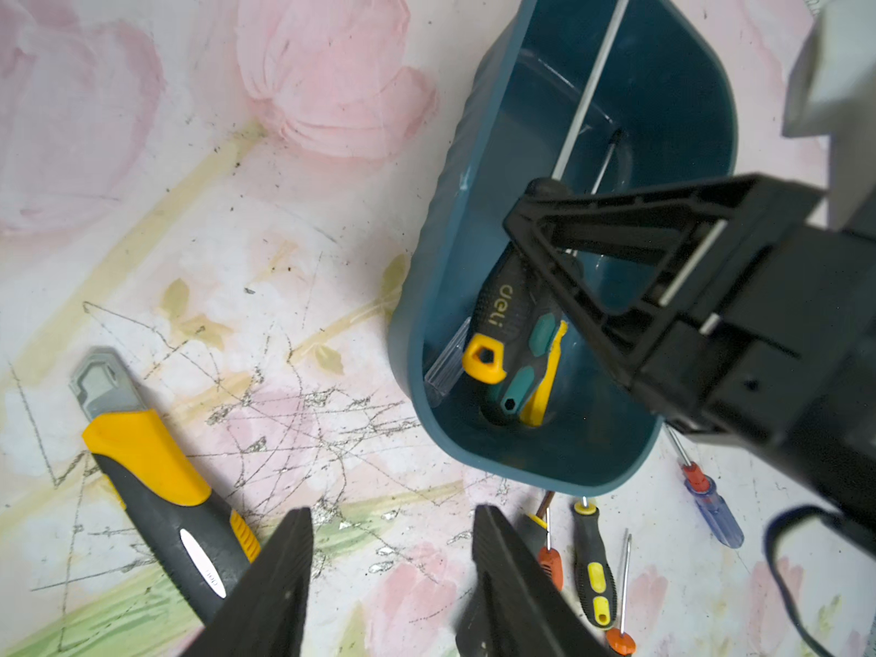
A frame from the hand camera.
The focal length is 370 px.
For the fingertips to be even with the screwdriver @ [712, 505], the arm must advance 0.152 m.
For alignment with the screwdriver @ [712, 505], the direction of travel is right.
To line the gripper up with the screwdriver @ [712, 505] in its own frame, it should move 0.273 m to the right and 0.186 m down.
